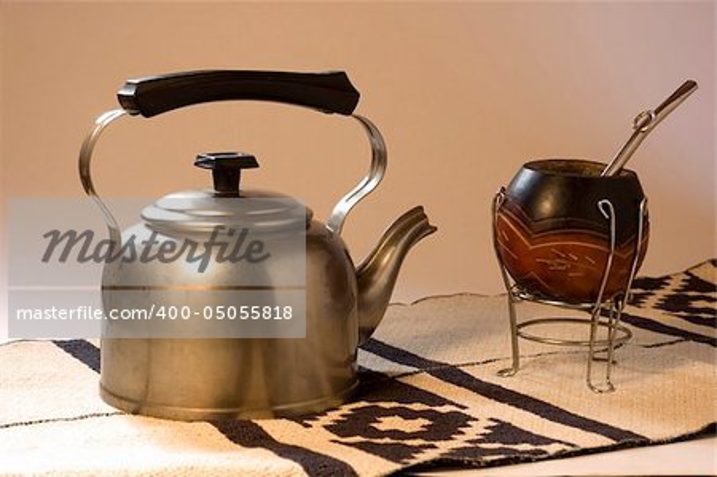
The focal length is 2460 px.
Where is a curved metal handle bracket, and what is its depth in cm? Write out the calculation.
Position in the image: (333, 217)
Edges: (78, 166), (381, 176)
Apparent size = √((381 − 78)² + (176 − 166)²) = 303 px
Physical size ≈ 19.3 cm
Depth = focal length × physical size / apparent size = 2460 × 19.3 / 303 = 156.7 cm
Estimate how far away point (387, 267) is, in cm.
160.8
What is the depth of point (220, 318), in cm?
149.0
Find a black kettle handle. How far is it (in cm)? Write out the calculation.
Position in the image: (238, 86)
Edges: (120, 93), (356, 90)
Apparent size = √((356 − 120)² + (93 − 90)²) = 236 px
Physical size ≈ 14.5 cm
Depth = focal length × physical size / apparent size = 2460 × 14.5 / 236 = 151.1 cm
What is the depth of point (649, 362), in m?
1.661
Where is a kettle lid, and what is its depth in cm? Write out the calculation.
Position in the image: (227, 203)
Edges: (145, 208), (311, 211)
Apparent size = √((311 − 145)² + (211 − 208)²) = 166 px
Physical size ≈ 10.3 cm
Depth = focal length × physical size / apparent size = 2460 × 10.3 / 166 = 152.6 cm
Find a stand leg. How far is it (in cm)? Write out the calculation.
Position in the image: (509, 292)
Edges: (496, 193), (515, 372)
Apparent size = √((515 − 496)² + (372 − 193)²) = 180 px
Physical size ≈ 11.8 cm
Depth = focal length × physical size / apparent size = 2460 × 11.8 / 180 = 161.3 cm
